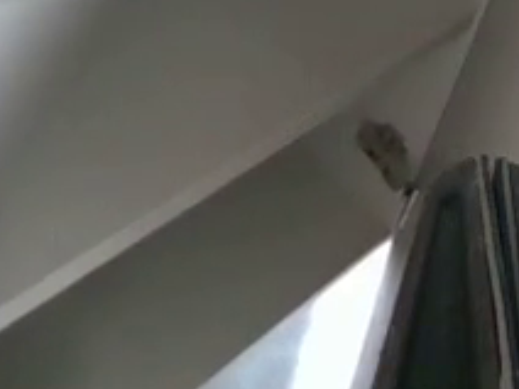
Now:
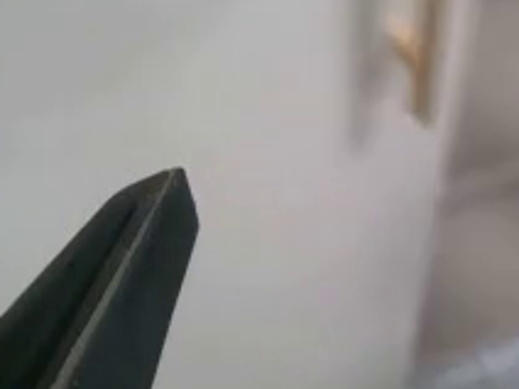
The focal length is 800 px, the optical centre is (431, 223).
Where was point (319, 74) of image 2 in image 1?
out of view
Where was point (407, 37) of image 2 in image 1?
out of view
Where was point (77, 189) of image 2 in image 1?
out of view
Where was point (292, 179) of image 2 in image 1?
out of view
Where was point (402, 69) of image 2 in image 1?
out of view
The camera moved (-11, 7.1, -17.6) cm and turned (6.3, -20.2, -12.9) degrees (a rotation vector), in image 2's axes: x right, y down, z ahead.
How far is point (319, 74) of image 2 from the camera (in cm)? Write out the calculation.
In image 1: out of view, so can't triangulate
Estimated depth: about 34.0 cm
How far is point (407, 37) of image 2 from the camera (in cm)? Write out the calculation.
In image 1: out of view, so can't triangulate
Estimated depth: about 34.4 cm
